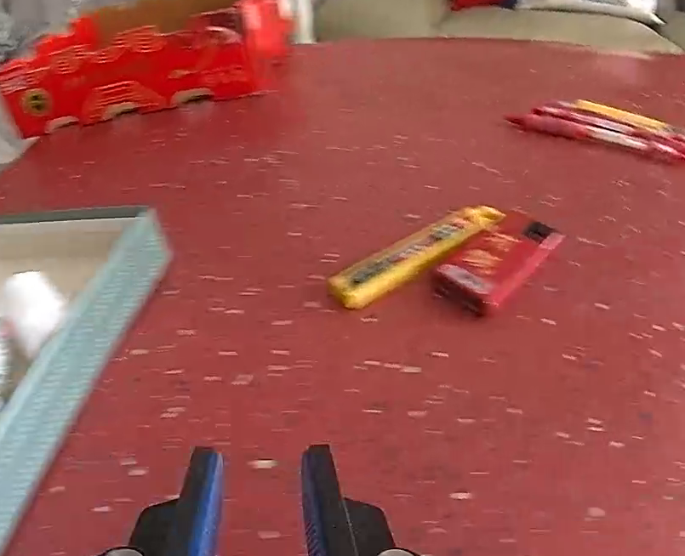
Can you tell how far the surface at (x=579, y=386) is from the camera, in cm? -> Depth: 19.4 centimeters.
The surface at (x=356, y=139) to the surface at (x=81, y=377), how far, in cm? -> Around 25.2 centimeters.
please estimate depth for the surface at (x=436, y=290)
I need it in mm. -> 244 millimeters or so.
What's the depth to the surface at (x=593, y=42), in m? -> Its depth is about 0.835 meters.
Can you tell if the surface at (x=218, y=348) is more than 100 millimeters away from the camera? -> yes
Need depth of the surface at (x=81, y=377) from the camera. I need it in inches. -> Somewhere near 8.1 inches.
